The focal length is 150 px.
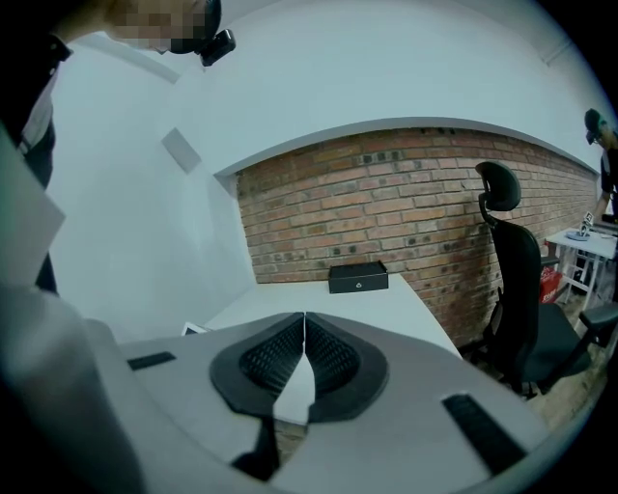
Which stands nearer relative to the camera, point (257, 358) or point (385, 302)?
point (257, 358)

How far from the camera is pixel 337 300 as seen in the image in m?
0.540

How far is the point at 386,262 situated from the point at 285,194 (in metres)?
0.609

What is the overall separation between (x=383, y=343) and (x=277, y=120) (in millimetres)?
757

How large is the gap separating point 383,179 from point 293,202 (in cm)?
44.8

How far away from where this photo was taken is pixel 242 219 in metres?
0.810

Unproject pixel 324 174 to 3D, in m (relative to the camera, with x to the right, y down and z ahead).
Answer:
(0.083, -0.336, 0.653)

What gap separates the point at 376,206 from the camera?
2.042ft

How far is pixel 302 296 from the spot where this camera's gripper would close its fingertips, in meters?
0.548

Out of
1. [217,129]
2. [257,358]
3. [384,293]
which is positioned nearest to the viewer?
[257,358]

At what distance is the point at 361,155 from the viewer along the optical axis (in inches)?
23.41

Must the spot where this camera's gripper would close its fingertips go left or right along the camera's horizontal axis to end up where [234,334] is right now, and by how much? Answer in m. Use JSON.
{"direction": "left", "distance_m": 0.035}

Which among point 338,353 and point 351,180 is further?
point 351,180

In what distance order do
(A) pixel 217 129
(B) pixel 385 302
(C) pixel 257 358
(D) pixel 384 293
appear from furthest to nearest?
(A) pixel 217 129 > (D) pixel 384 293 > (B) pixel 385 302 > (C) pixel 257 358

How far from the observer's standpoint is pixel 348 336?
7.3cm

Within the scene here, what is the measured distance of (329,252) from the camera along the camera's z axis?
0.713 metres

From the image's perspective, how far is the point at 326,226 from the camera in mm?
695

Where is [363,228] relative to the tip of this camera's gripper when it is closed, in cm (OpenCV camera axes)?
(26.8, -12.8, 54.6)

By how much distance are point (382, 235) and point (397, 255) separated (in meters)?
0.120

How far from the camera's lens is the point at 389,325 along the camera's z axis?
0.346 metres

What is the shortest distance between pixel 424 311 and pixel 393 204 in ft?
1.518

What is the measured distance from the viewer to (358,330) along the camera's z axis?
0.079 metres

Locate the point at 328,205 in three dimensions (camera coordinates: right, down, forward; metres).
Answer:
(0.101, -0.187, 0.675)

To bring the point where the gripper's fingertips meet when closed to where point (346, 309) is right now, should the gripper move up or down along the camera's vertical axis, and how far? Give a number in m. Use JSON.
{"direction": "down", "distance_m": 0.174}

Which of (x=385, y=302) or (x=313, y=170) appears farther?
(x=313, y=170)

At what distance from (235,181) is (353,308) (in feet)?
2.935

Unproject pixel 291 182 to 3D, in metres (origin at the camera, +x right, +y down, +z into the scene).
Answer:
(-0.083, -0.311, 0.701)
